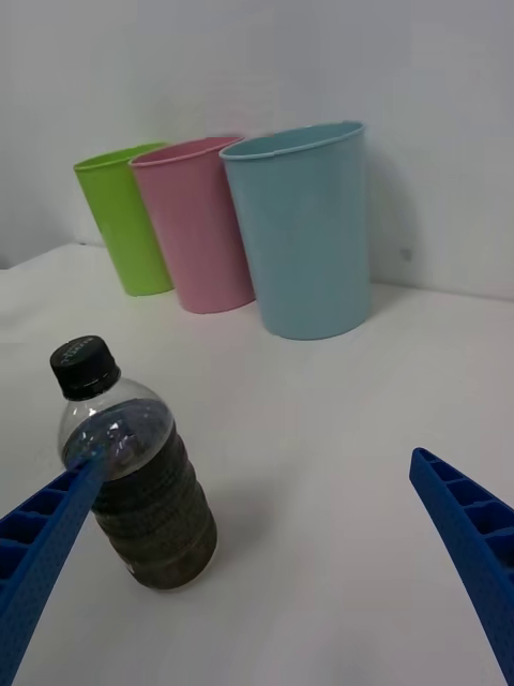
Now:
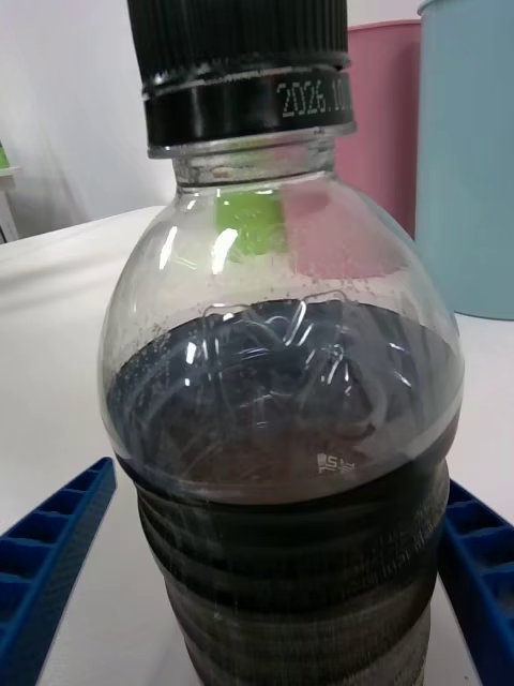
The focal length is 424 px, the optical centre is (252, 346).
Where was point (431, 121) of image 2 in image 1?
[241, 222]
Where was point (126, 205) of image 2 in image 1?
[39, 242]
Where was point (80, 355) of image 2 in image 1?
[30, 407]
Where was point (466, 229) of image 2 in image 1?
[274, 288]
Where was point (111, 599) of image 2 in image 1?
[79, 546]
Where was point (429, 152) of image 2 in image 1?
[245, 240]
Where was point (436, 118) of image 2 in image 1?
[243, 221]
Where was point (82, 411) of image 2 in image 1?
[41, 448]
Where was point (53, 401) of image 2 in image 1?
[19, 445]
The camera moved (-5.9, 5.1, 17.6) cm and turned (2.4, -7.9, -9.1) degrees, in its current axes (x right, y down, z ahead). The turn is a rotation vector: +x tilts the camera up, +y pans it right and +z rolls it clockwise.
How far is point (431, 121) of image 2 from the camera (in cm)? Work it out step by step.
Same point in image 1: (241, 222)
Lens distortion: small
Corrected for the turn = (241, 222) rotated by (-2.4, 7.9, 9.1) degrees = (318, 244)
Disparity in y = 244 − 121 = 123 px
Pixels from centre = 244 − 346 = -102 px
Depth = (focal length × move down − pixels from centre × move ahead) ÷ disparity = (424 × 5.1 − (-102) × 17.6) ÷ 123 = (2162.4 − (-1795.2)) ÷ 123 = 3957.6 ÷ 123 = 32.2 cm
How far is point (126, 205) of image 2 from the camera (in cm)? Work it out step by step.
Same point in image 1: (39, 242)
Lens distortion: small
Corrected for the turn = (39, 242) rotated by (-2.4, 7.9, 9.1) degrees = (126, 240)
Disparity in y = 240 − 205 = 35 px
Pixels from centre = 240 − 346 = -106 px
Depth = (focal length × move down − pixels from centre × move ahead) ÷ disparity = (424 × 5.1 − (-106) × 17.6) ÷ 35 = (2162.4 − (-1865.6)) ÷ 35 = 4028 ÷ 35 = 115.1 cm
